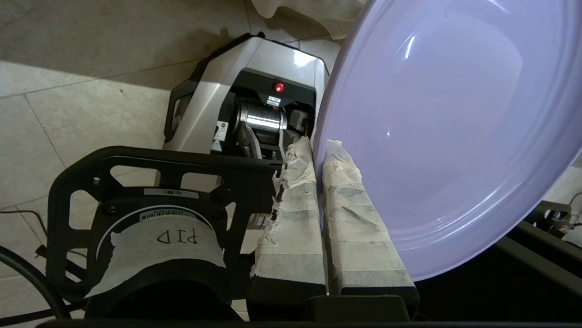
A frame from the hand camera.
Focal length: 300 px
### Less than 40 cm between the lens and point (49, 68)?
nope

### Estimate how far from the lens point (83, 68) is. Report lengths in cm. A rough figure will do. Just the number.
87

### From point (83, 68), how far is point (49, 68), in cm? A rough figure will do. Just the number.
8

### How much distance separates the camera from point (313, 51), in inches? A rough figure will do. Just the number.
45

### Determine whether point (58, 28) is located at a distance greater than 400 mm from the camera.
yep

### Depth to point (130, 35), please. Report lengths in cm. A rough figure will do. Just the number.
89

